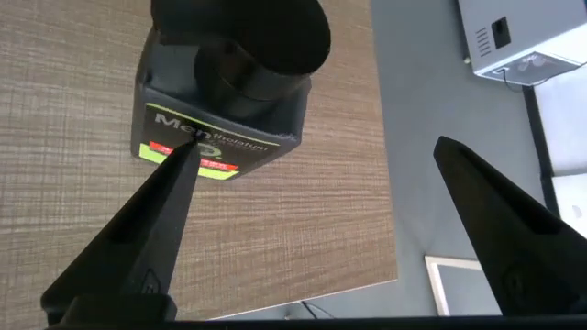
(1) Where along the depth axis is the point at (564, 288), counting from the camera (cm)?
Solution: 6.5cm.
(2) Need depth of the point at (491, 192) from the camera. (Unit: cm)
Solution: 9.1cm.
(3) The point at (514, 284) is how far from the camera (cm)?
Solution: 8.0cm.
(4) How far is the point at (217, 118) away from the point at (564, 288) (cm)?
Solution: 11.6cm.
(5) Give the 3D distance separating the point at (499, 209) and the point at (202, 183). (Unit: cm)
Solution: 18.2cm.
